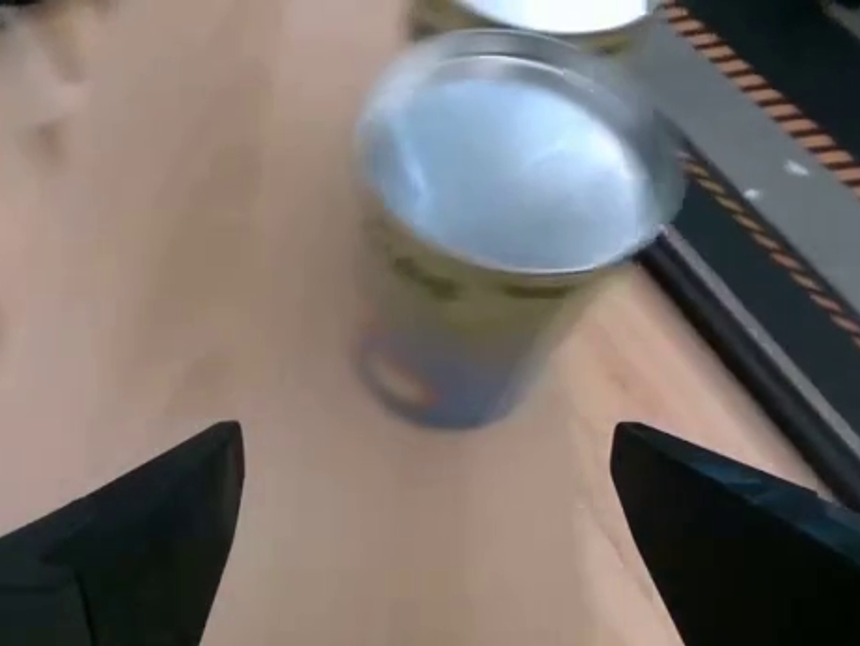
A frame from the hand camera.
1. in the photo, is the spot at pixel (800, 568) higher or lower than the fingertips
lower
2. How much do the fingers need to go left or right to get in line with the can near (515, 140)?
right by 2.0 cm
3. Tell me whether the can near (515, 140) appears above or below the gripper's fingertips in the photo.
above
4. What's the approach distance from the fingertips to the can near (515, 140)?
roughly 4.7 cm
